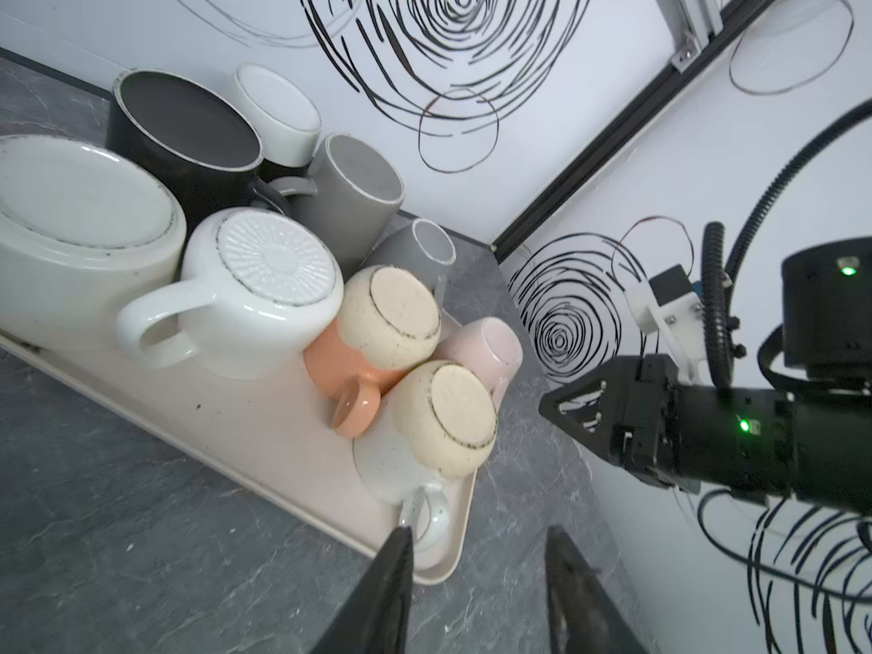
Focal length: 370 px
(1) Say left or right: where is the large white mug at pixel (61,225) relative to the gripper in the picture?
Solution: left
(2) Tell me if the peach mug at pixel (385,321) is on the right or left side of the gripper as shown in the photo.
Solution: left
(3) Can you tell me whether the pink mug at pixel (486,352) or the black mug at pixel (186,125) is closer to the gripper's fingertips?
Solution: pink mug
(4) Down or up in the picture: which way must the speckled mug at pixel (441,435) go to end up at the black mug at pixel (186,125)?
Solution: up
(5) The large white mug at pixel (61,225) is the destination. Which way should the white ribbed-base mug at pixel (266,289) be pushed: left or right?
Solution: left
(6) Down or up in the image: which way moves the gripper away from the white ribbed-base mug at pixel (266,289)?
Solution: down
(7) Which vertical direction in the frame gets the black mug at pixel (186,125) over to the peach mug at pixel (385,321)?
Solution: down
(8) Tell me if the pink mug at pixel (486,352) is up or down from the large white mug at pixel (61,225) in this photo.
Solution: down
